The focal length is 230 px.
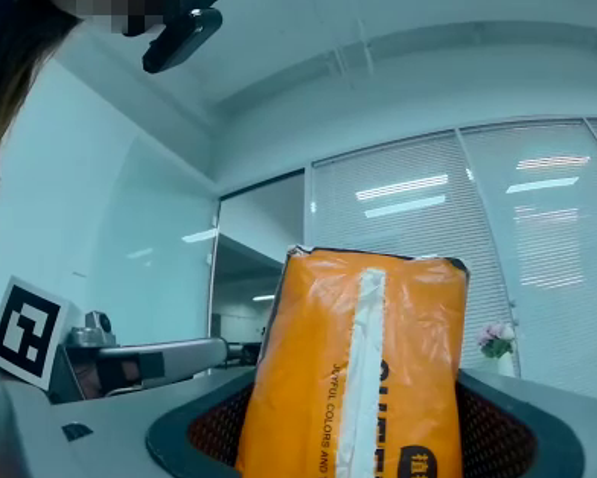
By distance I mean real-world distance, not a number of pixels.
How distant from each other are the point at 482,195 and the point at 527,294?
60.8 cm

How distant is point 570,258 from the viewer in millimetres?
665

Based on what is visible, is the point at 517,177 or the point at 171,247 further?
the point at 171,247

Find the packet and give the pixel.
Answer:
(351, 367)

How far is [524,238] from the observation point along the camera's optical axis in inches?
32.97

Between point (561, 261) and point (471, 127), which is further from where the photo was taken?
point (471, 127)

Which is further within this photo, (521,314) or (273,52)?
(273,52)

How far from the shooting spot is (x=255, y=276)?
1.74 metres

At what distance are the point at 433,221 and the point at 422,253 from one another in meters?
0.20

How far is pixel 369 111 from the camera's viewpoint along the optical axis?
1.61 meters

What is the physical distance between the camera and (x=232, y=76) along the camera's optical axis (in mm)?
1975

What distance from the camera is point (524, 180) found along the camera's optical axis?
0.92 meters

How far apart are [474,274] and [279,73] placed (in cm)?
238.9

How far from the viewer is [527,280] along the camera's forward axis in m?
0.77

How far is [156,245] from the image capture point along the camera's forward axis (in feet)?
4.89

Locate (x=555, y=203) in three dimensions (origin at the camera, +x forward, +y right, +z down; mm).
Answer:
(786, 1405, -241)

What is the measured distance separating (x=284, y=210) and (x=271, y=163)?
0.44 meters

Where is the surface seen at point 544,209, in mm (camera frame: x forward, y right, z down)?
(815, 1328, -199)
